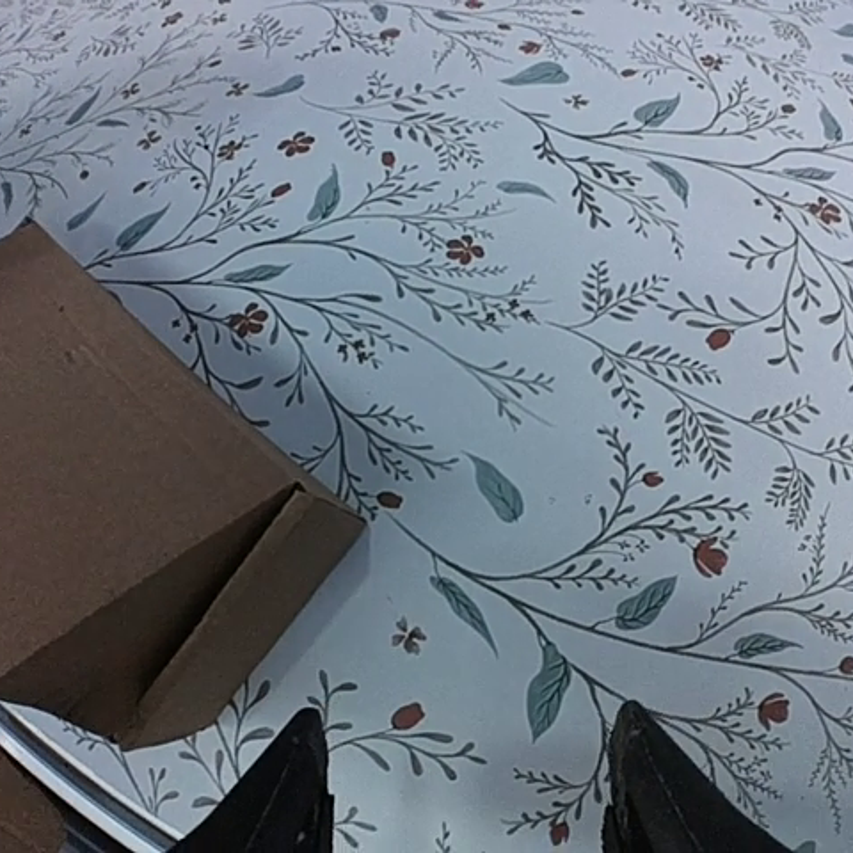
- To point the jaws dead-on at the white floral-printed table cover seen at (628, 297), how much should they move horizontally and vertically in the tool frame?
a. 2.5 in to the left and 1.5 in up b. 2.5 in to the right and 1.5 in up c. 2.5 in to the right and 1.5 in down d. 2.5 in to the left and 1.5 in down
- b
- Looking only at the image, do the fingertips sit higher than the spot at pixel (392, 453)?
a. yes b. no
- b
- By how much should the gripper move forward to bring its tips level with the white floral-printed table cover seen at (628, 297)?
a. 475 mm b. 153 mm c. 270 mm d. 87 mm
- b
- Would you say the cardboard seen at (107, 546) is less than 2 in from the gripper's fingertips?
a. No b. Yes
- a
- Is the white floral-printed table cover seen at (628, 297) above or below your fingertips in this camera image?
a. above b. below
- a
